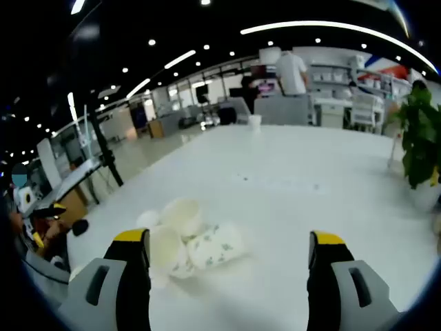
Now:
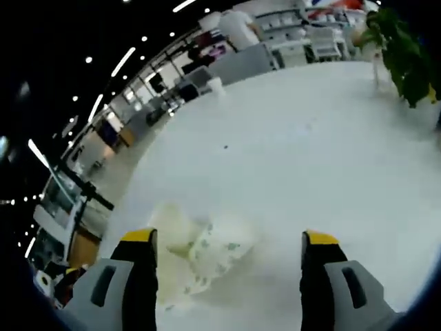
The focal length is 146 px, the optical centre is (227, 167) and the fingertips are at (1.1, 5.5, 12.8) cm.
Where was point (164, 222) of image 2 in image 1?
[178, 211]
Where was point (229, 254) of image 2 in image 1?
[222, 252]
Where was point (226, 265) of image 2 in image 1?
[215, 260]
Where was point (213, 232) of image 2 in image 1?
[217, 232]
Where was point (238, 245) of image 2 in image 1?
[231, 249]
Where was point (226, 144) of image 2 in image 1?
[243, 175]
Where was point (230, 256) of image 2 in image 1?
[222, 255]
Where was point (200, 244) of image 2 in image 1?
[203, 238]
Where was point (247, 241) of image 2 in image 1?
[240, 248]
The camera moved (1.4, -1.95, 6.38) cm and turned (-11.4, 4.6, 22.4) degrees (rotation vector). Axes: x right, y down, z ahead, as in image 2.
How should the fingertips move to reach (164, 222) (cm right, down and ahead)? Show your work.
Same point in image 1: (178, 211)
Lens distortion: too large to triangulate
Depth ≈ 17.0 cm
Right of the camera ≈ -8.3 cm
Down from the camera ≈ 7.2 cm
From the fingertips = (right, down, depth) − fingertips = (-8.3, 7.2, 17.0) − (1.1, 5.5, 12.8) = (-9.4, 1.7, 4.2) cm
Between the fingers? no
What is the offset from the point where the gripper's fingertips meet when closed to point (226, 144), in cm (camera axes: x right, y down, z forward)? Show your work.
Same point in image 1: (243, 175)
Lens distortion: small
With the camera's turn undone = (243, 175) rotated by (11.4, -4.6, -22.4) degrees = (228, 142)
Shift in x = 228 − 226 = 2 px, too small to triangulate
Depth ≈ 36.3 cm
Right of the camera ≈ -0.3 cm
Down from the camera ≈ -5.9 cm
From the fingertips = (right, down, depth) − fingertips = (-0.3, -5.9, 36.3) − (1.1, 5.5, 12.8) = (-1.4, -11.4, 23.5) cm
Between the fingers? no
